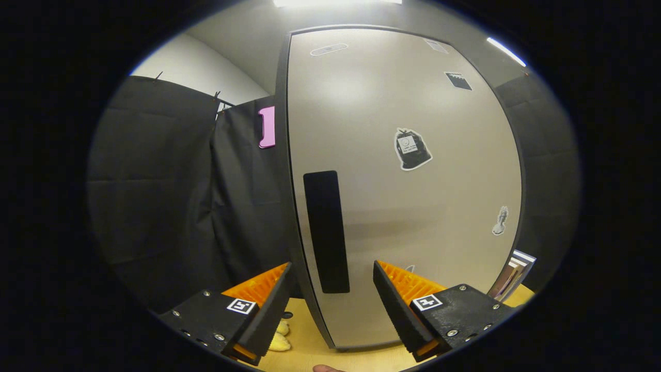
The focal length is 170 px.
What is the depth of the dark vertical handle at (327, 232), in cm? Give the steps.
Real span ~ 3.6 cm
Edges: (311, 235), (343, 231)
Span in the image = sqrt((343 - 311)**2 + (235 - 231)**2) = 32 px
Depth = focal length * real span / span in the image = 170 * 3.6 / 32 = 19.1 cm
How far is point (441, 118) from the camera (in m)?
0.167
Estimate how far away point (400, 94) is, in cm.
17.0
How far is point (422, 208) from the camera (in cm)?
17.6
